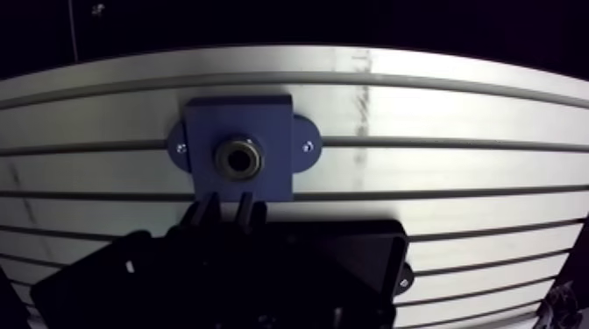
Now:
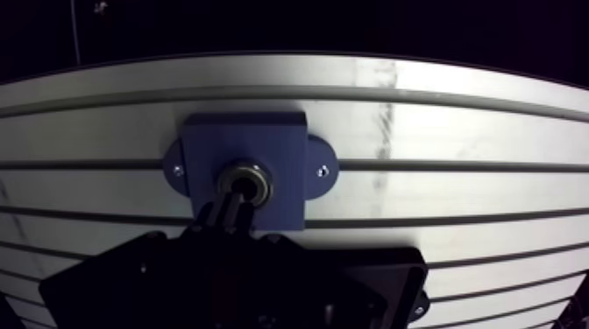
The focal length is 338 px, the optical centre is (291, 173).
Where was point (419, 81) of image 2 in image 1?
[392, 66]
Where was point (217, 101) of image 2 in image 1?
[215, 86]
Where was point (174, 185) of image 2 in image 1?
[177, 163]
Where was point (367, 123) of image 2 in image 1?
[347, 104]
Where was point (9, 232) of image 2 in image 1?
[18, 216]
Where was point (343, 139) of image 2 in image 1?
[325, 118]
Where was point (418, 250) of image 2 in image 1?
[399, 222]
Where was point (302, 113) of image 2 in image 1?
[289, 95]
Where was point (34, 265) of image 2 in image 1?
[42, 248]
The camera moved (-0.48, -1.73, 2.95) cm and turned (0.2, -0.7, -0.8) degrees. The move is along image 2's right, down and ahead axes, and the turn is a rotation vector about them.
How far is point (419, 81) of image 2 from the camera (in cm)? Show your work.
Same point in image 1: (392, 66)
Lens distortion: too large to triangulate
Depth by eye ≈ 20.1 cm
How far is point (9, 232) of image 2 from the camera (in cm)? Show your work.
Same point in image 1: (18, 216)
Lens distortion: too large to triangulate
Depth by eye ≈ 26.4 cm
